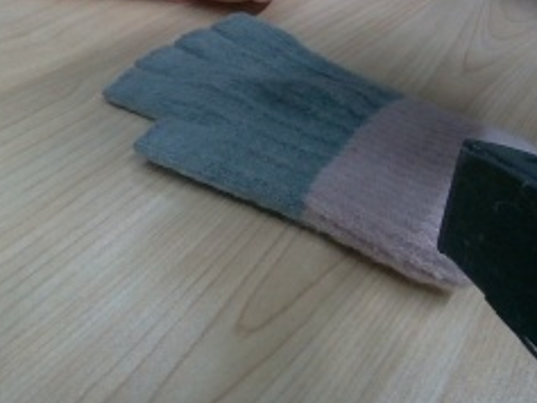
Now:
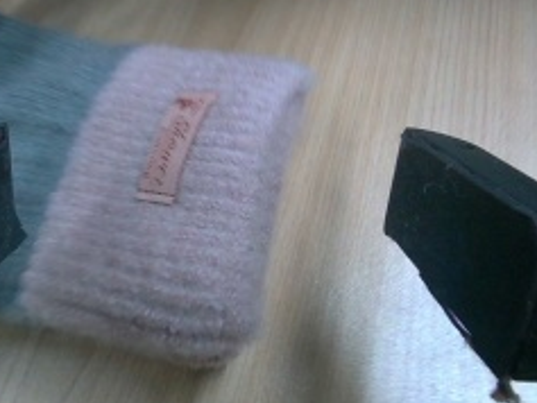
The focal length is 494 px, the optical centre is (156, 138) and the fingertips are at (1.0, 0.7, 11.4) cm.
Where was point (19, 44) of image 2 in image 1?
[293, 57]
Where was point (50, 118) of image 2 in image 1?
[326, 114]
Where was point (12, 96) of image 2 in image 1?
[290, 88]
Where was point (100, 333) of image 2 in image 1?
[359, 247]
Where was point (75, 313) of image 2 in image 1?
[337, 229]
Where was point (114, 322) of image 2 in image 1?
[365, 244]
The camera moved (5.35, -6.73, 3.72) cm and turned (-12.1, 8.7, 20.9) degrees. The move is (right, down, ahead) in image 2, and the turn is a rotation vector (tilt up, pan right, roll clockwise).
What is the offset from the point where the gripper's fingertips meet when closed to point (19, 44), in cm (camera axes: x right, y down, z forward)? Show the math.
Match in image 1: (293, 57)
Lens distortion: small
Without the rotation = (293, 57) rotated by (12.1, -8.7, -20.9) degrees = (164, -83)
Parallax in x = 164 − 19 = 145 px
Pixels from centre = 164 − 156 = 8 px
Depth = (focal length × move right − pixels from centre × move ahead) ÷ parallax = (494 × 5.35 − 8 × 3.72) ÷ 145 = (2642.9 − 29.76) ÷ 145 = 2613.14 ÷ 145 = 18.0 cm
Right of the camera = (x − centre x) × depth ÷ focal length = (19 − 156) × 18.0 ÷ 494 = -5.0 cm
Down from the camera = (y − centre y) × depth ÷ focal length = (44 − 138) × 18.0 ÷ 494 = -3.4 cm
From the fingertips = (right, down, depth) − fingertips = (-5.0, -3.4, 18.0) − (1.0, 0.7, 11.4) = (-6.0, -4.1, 6.6) cm
Is that point where the fingertips would close? no
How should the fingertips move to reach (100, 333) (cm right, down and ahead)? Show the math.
Match in image 1: (359, 247)
Lens distortion: small
Without the rotation = (359, 247) rotated by (12.1, -8.7, -20.9) degrees = (281, 79)
Parallax in y = 79 − 333 = -254 px
Pixels from centre = 79 − 138 = -59 px
Depth = (focal length × move down − pixels from centre × move ahead) ÷ parallax = (494 × (-6.73) − (-59) × 3.72) ÷ (-254) = (-3324.62 − (-219.48)) ÷ (-254) = -3105.14 ÷ (-254) = 12.2 cm
Right of the camera = (x − centre x) × depth ÷ focal length = (100 − 156) × 12.2 ÷ 494 = -1.4 cm
Down from the camera = (y − centre y) × depth ÷ focal length = (333 − 138) × 12.2 ÷ 494 = 4.8 cm
From the fingertips = (right, down, depth) − fingertips = (-1.4, 4.8, 12.2) − (1.0, 0.7, 11.4) = (-2.4, 4.1, 0.8) cm
Is that point where the fingertips would close? no
